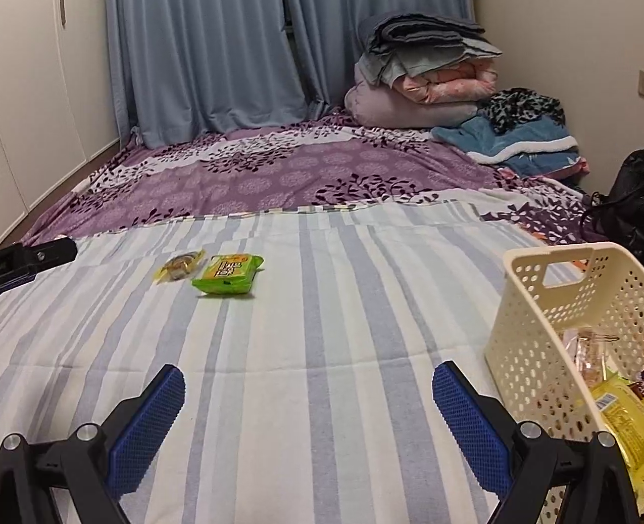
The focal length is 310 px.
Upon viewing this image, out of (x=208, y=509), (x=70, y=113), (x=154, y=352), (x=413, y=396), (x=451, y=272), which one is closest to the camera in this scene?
(x=208, y=509)

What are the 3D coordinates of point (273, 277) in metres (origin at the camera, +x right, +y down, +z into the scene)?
(-0.062, 0.020, 0.396)

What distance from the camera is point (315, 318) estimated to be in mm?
324

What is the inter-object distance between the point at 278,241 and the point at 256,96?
1.137 meters

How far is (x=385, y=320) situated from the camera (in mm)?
311

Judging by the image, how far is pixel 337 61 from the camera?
130.3cm

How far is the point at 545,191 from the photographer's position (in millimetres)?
780

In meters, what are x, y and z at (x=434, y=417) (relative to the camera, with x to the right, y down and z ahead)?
(0.093, 0.124, 0.217)

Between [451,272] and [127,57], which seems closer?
[451,272]

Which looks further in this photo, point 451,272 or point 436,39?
point 436,39

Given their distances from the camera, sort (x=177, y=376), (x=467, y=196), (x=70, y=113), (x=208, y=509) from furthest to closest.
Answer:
(x=70, y=113) → (x=467, y=196) → (x=208, y=509) → (x=177, y=376)

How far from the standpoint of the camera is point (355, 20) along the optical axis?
4.031 feet

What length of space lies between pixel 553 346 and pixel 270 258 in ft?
1.206

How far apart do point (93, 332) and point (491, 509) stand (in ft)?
1.520

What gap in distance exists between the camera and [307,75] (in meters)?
1.266

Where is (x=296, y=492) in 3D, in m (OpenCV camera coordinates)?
(-0.016, 0.162, 0.175)

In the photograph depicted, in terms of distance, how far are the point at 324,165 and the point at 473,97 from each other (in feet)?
2.459

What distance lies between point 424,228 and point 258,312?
1.033 ft

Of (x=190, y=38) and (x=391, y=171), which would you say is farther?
(x=190, y=38)

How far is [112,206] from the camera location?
32.68 inches

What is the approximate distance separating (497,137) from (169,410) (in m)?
1.241

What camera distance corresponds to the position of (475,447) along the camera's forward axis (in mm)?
72

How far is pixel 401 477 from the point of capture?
0.588ft
